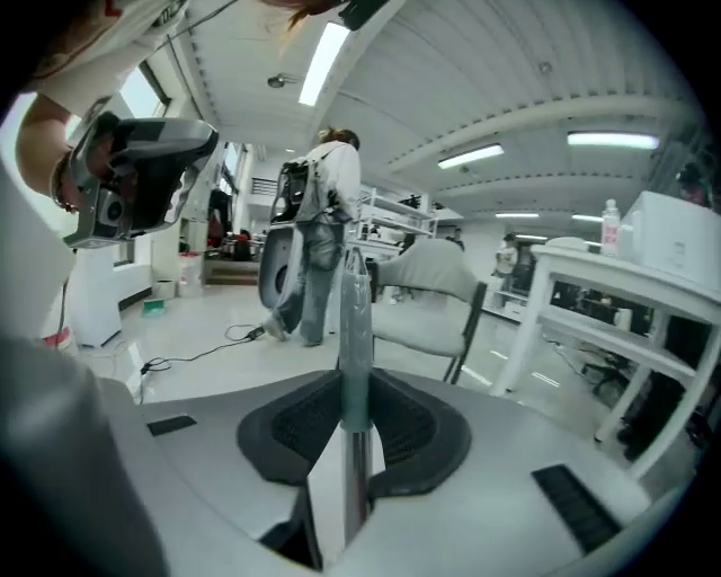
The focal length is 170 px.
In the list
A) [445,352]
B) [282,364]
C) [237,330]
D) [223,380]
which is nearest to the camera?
[445,352]

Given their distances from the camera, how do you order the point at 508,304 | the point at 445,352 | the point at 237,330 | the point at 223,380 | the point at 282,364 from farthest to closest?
the point at 508,304, the point at 237,330, the point at 282,364, the point at 223,380, the point at 445,352

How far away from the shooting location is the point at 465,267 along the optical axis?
2.249ft

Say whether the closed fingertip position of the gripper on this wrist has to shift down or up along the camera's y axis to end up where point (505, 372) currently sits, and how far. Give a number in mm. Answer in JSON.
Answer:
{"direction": "down", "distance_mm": 264}

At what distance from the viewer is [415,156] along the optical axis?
2.875 m

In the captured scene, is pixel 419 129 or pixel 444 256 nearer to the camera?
pixel 444 256

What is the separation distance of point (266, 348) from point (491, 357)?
1.760 meters

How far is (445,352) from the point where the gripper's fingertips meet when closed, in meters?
0.439

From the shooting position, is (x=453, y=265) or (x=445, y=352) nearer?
(x=445, y=352)

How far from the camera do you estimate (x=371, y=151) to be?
3135 millimetres

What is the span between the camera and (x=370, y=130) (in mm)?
2414

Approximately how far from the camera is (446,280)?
30.06 inches

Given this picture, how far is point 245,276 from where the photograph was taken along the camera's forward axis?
8.425 ft

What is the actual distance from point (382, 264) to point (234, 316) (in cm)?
144.4

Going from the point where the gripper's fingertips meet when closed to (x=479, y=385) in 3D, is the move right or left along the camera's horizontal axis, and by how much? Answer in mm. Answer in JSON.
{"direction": "right", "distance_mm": 744}

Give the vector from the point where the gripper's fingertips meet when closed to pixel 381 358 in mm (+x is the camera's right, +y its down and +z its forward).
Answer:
(152, 457, 995)

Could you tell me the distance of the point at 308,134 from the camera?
252.2 centimetres

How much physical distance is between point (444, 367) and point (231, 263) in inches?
139.84

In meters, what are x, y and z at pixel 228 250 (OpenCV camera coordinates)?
(-2.716, -0.686, 2.979)

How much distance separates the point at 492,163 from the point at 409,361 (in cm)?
406.1

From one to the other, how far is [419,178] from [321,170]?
4.310 m

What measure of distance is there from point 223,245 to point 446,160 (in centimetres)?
458.9

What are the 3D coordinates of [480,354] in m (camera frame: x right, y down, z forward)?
(1.037, 0.607, 1.232)

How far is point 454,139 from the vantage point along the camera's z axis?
204.7 centimetres

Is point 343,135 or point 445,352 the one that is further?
point 343,135

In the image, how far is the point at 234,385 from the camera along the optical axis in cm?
64.7

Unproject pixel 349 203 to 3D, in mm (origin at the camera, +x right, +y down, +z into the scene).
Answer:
(-54, -426, 853)
